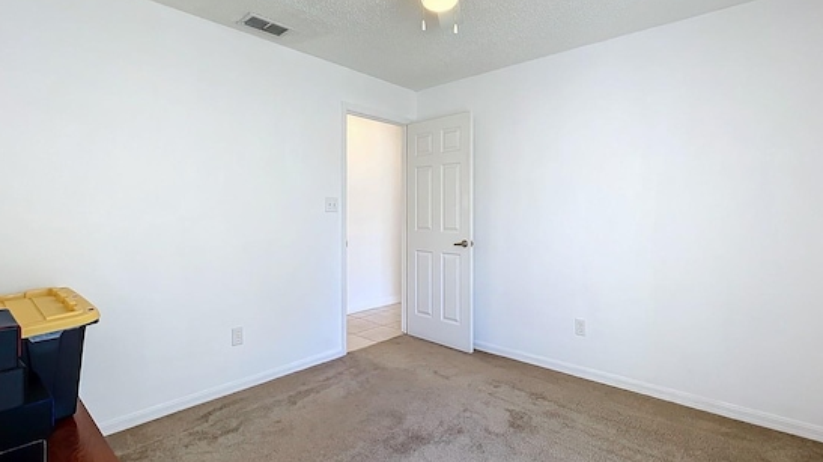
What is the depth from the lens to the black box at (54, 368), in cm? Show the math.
Edges: (54, 333), (54, 423)
Physical size parallel to the image plane ~ 30.2 cm
Size in pixels = 423 - 333 = 90 px
Focal length ~ 410 px
Depth = focal length * physical size / size in pixels = 410 * 30.2 / 90 = 137.6 cm
